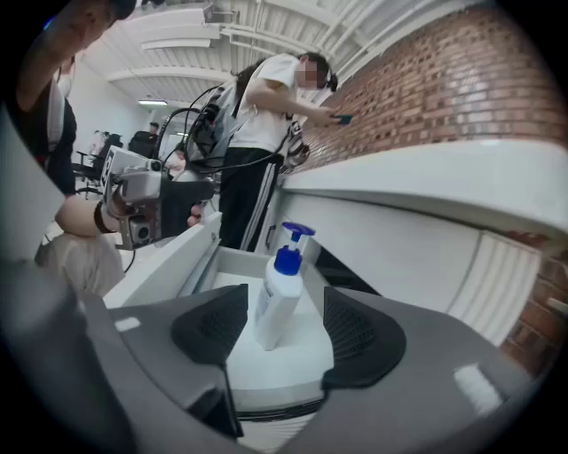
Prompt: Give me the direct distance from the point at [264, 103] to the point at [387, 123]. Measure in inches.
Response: 30.0in.

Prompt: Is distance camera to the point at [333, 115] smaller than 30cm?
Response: No.

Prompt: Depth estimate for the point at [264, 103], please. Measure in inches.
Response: 13.9in.

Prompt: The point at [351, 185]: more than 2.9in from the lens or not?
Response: Yes.

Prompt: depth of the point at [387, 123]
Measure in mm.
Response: 581mm.

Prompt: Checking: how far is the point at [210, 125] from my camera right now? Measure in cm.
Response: 34.2cm.

